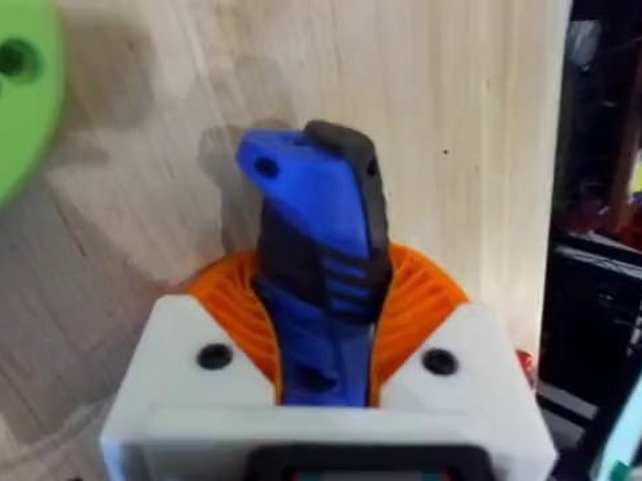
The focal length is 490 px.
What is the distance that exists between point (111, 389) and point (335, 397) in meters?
0.078

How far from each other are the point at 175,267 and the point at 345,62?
0.111 meters

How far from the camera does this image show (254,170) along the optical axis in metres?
0.165

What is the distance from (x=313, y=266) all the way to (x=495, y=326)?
2.36 inches

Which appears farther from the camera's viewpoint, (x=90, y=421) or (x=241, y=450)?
(x=90, y=421)

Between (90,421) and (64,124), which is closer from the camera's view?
(64,124)

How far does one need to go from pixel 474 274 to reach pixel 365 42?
0.710ft

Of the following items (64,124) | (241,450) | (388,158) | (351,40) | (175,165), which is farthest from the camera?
(388,158)

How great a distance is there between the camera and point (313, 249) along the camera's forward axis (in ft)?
0.538

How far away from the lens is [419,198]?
0.283m

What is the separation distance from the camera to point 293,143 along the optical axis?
0.545 ft

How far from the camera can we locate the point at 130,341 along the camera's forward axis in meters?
0.169

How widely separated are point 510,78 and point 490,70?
0.098 ft

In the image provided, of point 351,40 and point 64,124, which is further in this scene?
point 351,40

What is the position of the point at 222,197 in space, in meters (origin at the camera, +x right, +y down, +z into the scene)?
(-0.036, -0.016, 0.180)

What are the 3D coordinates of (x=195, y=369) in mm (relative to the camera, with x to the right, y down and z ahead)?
(-31, 32, 121)

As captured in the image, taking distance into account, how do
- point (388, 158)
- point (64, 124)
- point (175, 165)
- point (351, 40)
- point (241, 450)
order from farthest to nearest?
point (388, 158)
point (351, 40)
point (175, 165)
point (64, 124)
point (241, 450)

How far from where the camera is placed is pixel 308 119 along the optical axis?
0.201 meters

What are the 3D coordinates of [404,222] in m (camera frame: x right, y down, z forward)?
(0.047, -0.010, 0.278)

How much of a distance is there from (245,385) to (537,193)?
374mm

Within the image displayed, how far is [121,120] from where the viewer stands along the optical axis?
145 millimetres

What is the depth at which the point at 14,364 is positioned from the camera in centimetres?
14.3

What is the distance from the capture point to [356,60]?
212mm
